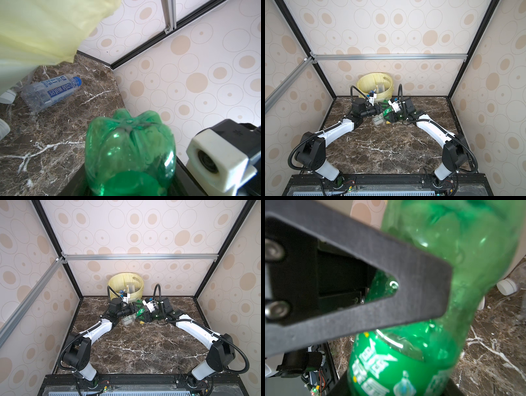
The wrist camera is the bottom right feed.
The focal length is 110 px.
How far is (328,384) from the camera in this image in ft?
1.279

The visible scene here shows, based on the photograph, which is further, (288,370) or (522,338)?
(288,370)

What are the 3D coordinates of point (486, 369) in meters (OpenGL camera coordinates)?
(0.185, -0.136, -0.224)

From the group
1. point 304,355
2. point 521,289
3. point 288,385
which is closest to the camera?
point 521,289

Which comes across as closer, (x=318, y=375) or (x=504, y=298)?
(x=504, y=298)

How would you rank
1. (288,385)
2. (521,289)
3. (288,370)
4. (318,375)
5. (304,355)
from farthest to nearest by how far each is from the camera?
(288,385)
(318,375)
(304,355)
(288,370)
(521,289)

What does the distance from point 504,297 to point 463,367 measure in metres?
0.176

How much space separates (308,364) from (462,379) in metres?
0.474

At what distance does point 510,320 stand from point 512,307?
2.7 cm

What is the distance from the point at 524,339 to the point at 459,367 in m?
0.132

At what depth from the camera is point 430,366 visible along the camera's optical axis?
46mm

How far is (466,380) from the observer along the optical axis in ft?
0.762

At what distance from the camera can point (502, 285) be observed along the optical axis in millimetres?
238

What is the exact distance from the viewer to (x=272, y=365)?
297mm

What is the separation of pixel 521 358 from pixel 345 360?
0.472m

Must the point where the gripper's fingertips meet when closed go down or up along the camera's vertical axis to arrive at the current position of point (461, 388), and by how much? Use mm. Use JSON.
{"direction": "down", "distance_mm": 127}

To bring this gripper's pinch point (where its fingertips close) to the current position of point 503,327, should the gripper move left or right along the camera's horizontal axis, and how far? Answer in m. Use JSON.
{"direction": "right", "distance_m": 0.232}

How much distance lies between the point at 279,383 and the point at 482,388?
0.816m

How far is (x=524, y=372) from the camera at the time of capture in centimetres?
20.1

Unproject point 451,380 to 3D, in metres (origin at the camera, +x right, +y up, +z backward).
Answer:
(0.033, -0.045, -0.065)

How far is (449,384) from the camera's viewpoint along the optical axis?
0.062 m

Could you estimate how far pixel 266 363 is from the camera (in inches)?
11.33

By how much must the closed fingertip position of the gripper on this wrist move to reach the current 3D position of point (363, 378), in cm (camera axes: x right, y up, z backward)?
(-1.3, 1.6, 4.5)

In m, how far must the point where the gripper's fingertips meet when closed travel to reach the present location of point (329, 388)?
0.455

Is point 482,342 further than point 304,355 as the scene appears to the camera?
No

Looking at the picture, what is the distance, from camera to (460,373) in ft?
0.788

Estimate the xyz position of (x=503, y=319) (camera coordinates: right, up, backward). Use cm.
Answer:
(23.5, -4.4, -23.9)
